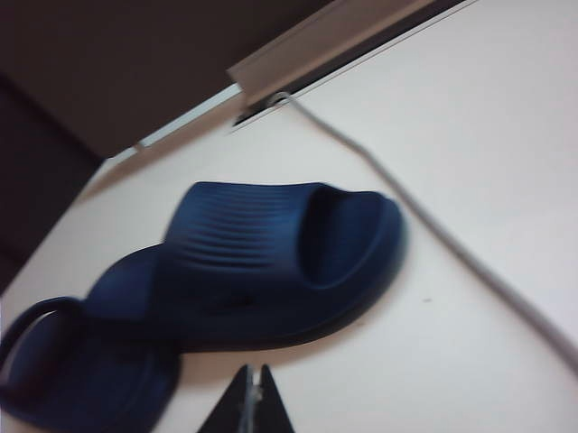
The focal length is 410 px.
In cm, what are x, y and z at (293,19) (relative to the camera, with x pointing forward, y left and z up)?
(63.4, 0.2, 30.1)

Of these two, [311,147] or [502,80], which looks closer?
[502,80]

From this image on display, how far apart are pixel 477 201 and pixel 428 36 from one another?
290mm

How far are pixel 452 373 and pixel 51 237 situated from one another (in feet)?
2.78

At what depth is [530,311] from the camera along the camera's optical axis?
193 millimetres

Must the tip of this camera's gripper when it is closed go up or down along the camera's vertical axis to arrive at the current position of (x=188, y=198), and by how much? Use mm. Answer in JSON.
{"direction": "up", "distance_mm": 49}

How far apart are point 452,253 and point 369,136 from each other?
0.18 m

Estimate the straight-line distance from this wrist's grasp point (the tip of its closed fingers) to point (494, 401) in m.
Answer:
0.13

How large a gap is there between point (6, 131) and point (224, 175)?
339.3cm

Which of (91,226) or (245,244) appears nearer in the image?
(245,244)

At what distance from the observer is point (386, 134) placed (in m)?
0.38

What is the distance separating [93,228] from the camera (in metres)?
0.71

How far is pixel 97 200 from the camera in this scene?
82.5 centimetres

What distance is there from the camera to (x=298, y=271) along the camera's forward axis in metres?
0.24

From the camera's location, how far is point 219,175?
0.55 metres

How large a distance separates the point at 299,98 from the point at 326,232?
13.21 inches

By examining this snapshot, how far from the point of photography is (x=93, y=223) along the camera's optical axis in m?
0.73

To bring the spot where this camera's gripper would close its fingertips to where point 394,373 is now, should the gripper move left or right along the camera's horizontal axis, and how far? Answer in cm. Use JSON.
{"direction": "right", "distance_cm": 6.1}

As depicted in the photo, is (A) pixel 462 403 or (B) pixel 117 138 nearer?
(A) pixel 462 403

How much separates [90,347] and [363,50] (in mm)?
483

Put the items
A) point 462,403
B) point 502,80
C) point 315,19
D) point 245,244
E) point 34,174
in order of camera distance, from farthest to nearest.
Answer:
1. point 34,174
2. point 315,19
3. point 502,80
4. point 245,244
5. point 462,403

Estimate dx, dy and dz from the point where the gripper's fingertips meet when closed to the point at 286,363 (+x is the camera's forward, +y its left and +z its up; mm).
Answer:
(164, -4, -57)

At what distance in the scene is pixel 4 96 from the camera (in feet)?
10.54

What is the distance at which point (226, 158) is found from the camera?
22.76 inches

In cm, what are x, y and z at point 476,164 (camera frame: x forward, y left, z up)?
(28.5, -12.6, 3.5)

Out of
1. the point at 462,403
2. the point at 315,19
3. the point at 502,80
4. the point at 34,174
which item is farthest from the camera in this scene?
the point at 34,174

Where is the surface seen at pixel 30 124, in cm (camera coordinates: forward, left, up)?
(331.3, 212.1, 72.6)
